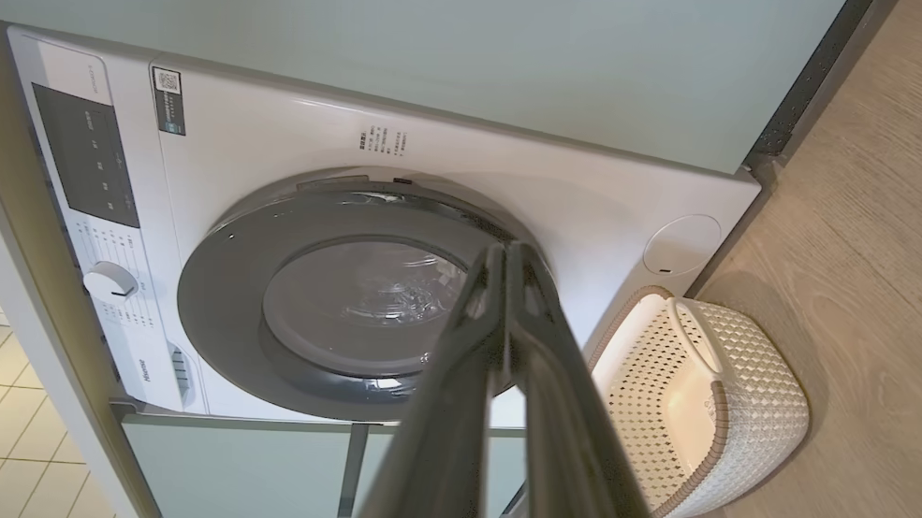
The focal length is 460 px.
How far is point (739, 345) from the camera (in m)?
0.523
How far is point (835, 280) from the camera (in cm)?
50.5
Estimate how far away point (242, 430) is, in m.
0.755
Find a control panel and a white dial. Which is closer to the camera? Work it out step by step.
Control panel: pixel (88, 153), depth ≈ 44.2 cm
White dial: pixel (110, 281), depth ≈ 51.9 cm
Depths: 44.2 < 51.9
Closer: control panel
